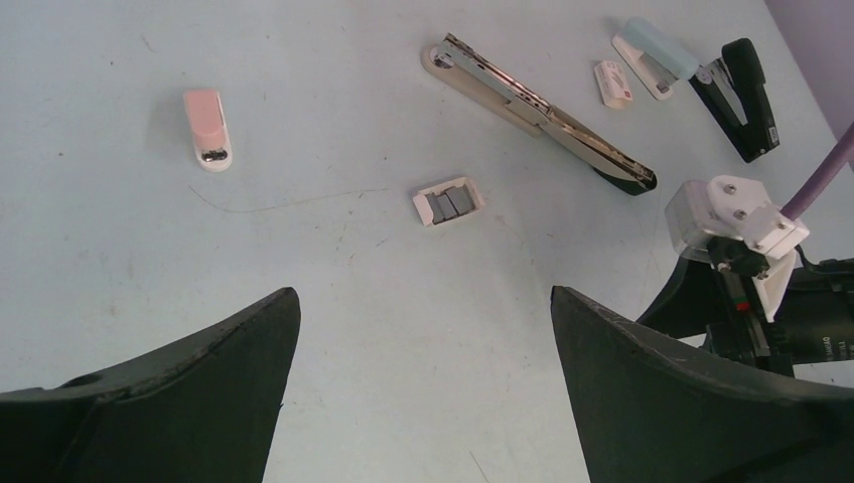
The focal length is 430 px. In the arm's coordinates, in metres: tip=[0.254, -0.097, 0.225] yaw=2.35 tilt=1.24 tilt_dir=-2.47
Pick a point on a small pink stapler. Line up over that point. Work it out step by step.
Small pink stapler: at (202, 103)
Going straight down, the gripper lands at: (348, 354)
Offset right in the image ~ -0.128 m
Offset up in the image ~ 0.184 m
Image right, in the arm's axes = (cos(yaw), sin(yaw)) = (cos(2.35), sin(2.35)) = (-0.703, 0.711)
Image up, in the arm's axes = (-sin(yaw), cos(yaw)) = (-0.711, -0.703)
Move = offset right * image right + offset up * image up = -0.128 * (-0.703, 0.711) + 0.184 * (-0.711, -0.703) = (-0.041, -0.220) m
New position = tip + move = (0.254, -0.097) + (-0.041, -0.220) = (0.213, -0.317) m
Distance to move = sqrt((-0.041)**2 + (-0.220)**2) = 0.224 m
Lined up before the move (within 0.02 m)? 0.224 >= 0.02, so no
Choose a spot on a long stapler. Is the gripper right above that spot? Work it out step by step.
Long stapler: at (452, 60)
Going straight down, the gripper lands at: (348, 354)
Offset right in the image ~ 0.087 m
Offset up in the image ~ 0.293 m
Image right, in the arm's axes = (cos(yaw), sin(yaw)) = (cos(2.35), sin(2.35)) = (-0.703, 0.711)
Image up, in the arm's axes = (-sin(yaw), cos(yaw)) = (-0.711, -0.703)
Move = offset right * image right + offset up * image up = 0.087 * (-0.703, 0.711) + 0.293 * (-0.711, -0.703) = (-0.269, -0.144) m
New position = tip + move = (0.254, -0.097) + (-0.269, -0.144) = (-0.015, -0.241) m
Distance to move = sqrt((-0.269)**2 + (-0.144)**2) = 0.305 m
Lined up (within 0.02 m)? 0.305 >= 0.02, so no
